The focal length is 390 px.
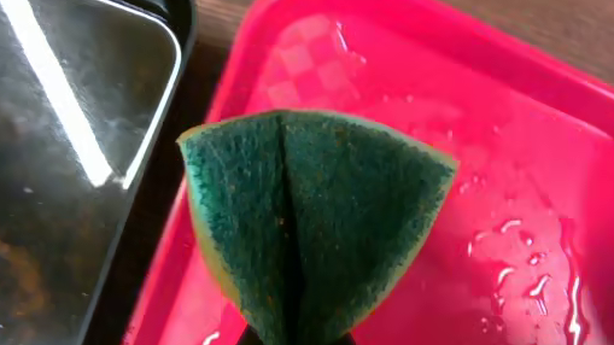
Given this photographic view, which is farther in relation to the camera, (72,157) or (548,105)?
(548,105)

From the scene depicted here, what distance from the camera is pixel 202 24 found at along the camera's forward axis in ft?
0.574

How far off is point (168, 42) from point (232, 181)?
0.392 ft

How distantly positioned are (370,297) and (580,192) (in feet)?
0.622

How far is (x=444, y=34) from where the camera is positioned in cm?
18.6

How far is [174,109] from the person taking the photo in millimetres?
171

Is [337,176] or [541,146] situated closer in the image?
[337,176]

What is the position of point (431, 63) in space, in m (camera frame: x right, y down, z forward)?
(0.060, -0.053, 0.193)

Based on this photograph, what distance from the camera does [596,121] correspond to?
0.206 m

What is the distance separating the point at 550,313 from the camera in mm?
203

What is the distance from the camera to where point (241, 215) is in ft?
0.243

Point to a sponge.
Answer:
(310, 226)

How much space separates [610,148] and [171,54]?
0.748 ft

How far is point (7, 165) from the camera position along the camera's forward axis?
0.157 meters

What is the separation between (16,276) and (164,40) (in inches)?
4.59

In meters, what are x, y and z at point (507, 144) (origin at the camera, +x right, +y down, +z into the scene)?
(0.101, -0.014, 0.200)

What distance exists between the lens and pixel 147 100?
0.167 meters

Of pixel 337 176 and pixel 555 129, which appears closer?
pixel 337 176
